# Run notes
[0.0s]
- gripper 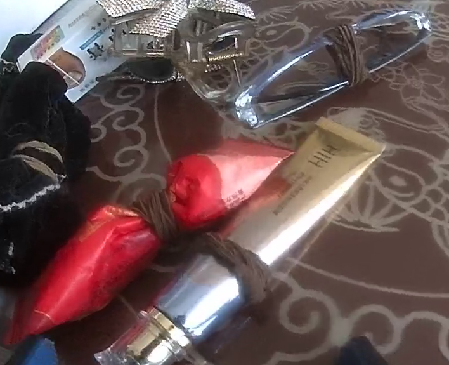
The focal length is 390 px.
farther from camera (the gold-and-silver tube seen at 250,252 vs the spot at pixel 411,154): spot at pixel 411,154
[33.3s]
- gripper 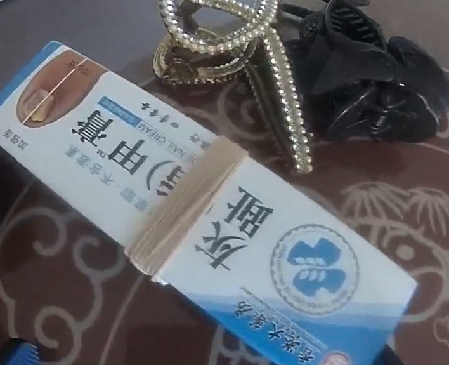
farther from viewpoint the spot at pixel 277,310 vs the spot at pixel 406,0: spot at pixel 406,0
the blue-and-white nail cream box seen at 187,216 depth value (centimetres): 10.1
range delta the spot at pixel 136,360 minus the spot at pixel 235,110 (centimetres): -4.1
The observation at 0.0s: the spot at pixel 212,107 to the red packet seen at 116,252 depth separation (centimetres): 6.7
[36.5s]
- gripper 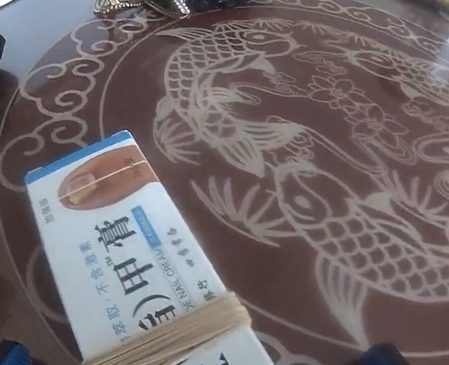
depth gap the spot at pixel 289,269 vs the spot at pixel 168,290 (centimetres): 3.6
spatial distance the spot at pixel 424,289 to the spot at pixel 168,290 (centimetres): 9.6
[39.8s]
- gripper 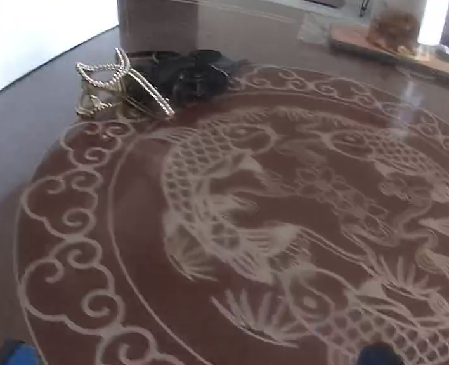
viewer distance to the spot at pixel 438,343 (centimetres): 15.2
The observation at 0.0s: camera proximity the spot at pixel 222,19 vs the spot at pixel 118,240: spot at pixel 118,240
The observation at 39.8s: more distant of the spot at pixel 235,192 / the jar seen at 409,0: jar seen at 409,0
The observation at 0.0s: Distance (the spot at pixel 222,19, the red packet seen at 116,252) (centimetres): 12.4
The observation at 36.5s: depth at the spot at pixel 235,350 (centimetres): 8.6
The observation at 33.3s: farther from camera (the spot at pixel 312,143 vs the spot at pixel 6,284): spot at pixel 312,143
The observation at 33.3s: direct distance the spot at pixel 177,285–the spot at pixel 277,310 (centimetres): 2.6
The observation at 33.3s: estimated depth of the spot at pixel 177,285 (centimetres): 9.4
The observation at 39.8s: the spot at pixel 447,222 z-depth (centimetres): 21.2
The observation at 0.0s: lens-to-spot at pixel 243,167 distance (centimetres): 14.0
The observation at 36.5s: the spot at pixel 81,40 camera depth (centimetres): 22.8
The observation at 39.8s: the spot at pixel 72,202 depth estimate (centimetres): 20.3
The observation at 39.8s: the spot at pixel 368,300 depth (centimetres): 16.9
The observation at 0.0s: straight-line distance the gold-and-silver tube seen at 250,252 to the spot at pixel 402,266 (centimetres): 5.7
